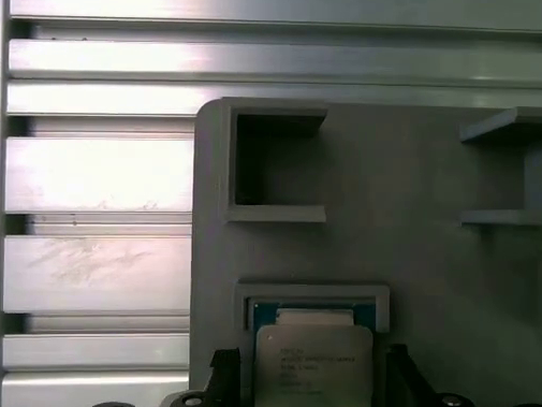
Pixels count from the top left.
how far away is pixel [377, 222] from the camera in this shot
Use a full sentence.
Looking through the camera, pixel [377, 222] is about 17.0 cm away.
how far away is the grey fixture seen at [440, 278] from the camera in this shot
Use a full sentence.
Looking through the camera, the grey fixture seen at [440, 278] is about 17.0 cm away.
how far away is the cpu seen at [311, 373] from the camera in this shot
Use a full sentence.
Looking through the camera, the cpu seen at [311, 373] is about 15.3 cm away.
how far away is pixel [264, 392] from the camera in this shot
Use a full sentence.
Looking through the camera, pixel [264, 392] is about 15.3 cm away.
how far away is pixel [49, 6] from the camera in this shot
Use a full sentence.
Looking through the camera, pixel [49, 6] is about 17.6 cm away.
